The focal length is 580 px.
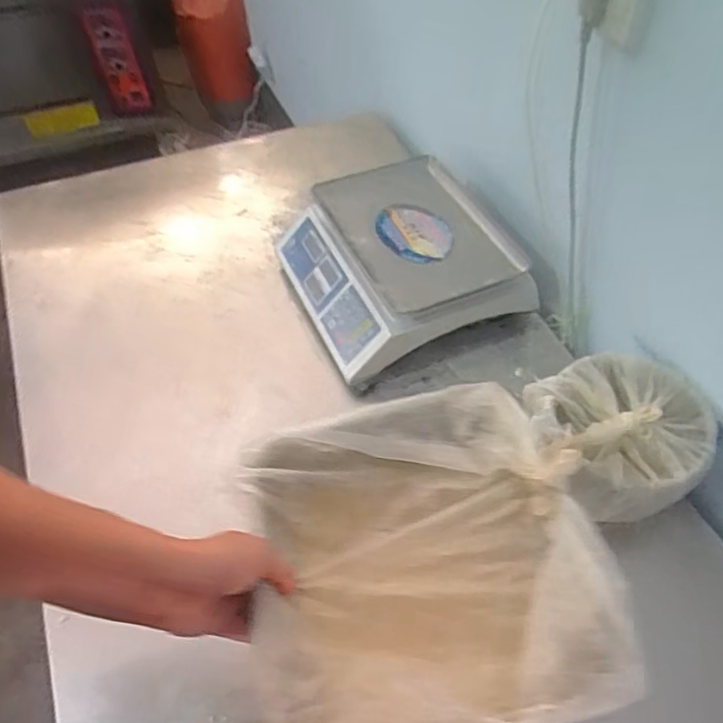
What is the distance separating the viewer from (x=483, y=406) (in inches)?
21.56

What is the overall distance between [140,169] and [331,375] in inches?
29.53

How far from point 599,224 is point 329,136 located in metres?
0.61

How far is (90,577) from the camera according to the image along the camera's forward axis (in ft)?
1.31

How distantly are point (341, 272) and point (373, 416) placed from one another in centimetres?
41.7

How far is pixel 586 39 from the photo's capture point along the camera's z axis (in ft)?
2.46

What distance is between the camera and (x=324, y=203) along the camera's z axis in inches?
40.33

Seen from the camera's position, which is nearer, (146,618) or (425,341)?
(146,618)

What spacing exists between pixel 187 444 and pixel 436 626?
1.617 ft

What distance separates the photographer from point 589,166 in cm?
99.3

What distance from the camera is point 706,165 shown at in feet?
2.71

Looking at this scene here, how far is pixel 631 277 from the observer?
1.08 meters

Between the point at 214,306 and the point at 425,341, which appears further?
the point at 214,306

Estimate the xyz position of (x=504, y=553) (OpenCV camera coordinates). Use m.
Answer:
(0.119, 0.160, 0.448)

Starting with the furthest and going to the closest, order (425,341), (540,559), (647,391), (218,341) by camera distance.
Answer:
(218,341) → (425,341) → (647,391) → (540,559)

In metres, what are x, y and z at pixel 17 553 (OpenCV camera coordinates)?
(-0.231, 0.134, 0.399)

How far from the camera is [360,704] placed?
38.4 centimetres

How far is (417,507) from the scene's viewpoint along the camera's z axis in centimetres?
51.8

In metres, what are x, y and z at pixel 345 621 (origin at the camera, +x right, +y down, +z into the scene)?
(-0.014, 0.219, 0.456)

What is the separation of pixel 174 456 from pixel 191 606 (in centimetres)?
42.0

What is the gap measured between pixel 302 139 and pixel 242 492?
1.02 metres

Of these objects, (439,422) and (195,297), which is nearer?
(439,422)

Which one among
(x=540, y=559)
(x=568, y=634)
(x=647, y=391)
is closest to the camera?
(x=568, y=634)
